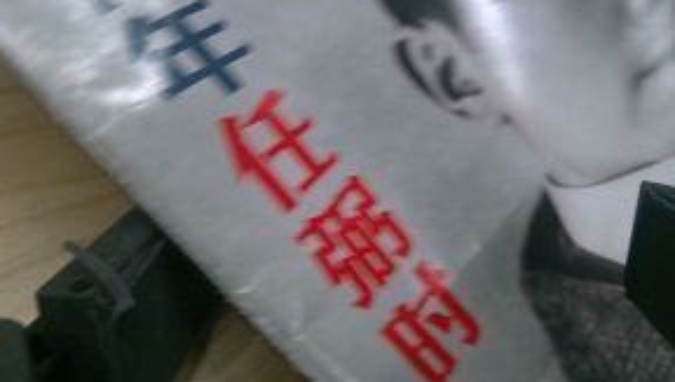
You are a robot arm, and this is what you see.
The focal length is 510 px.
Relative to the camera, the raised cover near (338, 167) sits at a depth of 7.7 centimeters.
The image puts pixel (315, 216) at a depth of 7.3 centimeters.
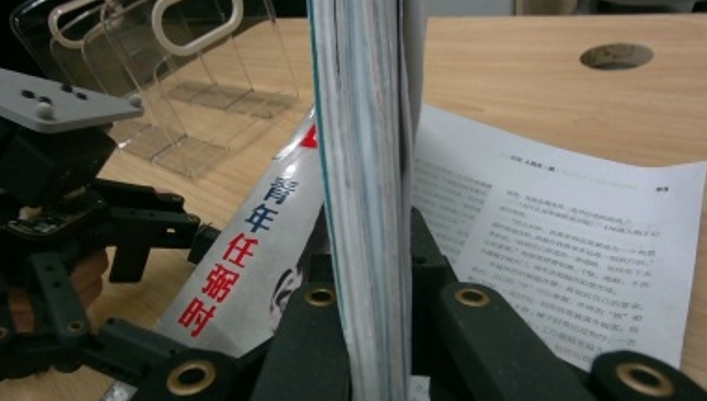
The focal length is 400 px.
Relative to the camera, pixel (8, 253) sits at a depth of 16.7 centimeters.
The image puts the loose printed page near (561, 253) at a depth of 20.5 centimeters.
